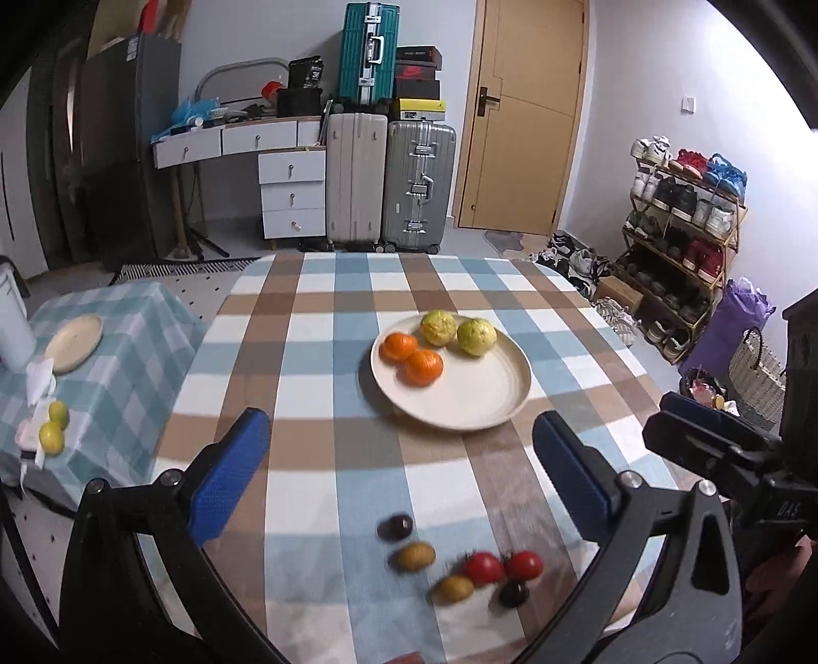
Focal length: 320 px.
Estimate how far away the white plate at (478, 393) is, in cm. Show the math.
Actual size ≈ 19.5 cm
Opposite edges: (370, 360), (529, 390)
Apparent size = √((529 - 370)² + (390 - 360)²) = 162 px
Distance = focal length · actual size / apparent size = 320 · 19.5 / 162 = 38.5 cm
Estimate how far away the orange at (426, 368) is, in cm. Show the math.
Actual size ≈ 4.3 cm
Opposite edges: (404, 368), (442, 368)
Apparent size = 442 - 404 = 38 px
Distance = focal length · actual size / apparent size = 320 · 4.3 / 38 = 36.2 cm
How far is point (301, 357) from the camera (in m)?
0.390
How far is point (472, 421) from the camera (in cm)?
32.7
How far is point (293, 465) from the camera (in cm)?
26.7
